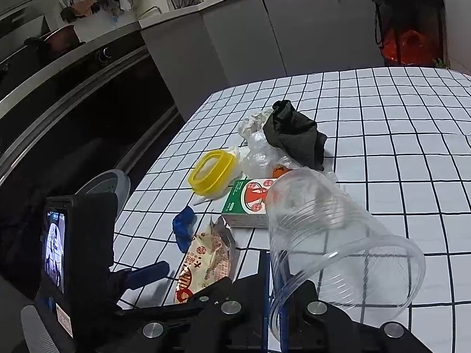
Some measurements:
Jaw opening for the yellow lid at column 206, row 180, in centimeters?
6.7
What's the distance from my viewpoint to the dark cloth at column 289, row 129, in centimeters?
28.4
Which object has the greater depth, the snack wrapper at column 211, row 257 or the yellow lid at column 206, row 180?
yellow lid
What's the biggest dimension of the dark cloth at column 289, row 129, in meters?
0.076
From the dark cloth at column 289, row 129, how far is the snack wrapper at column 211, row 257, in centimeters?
17.1
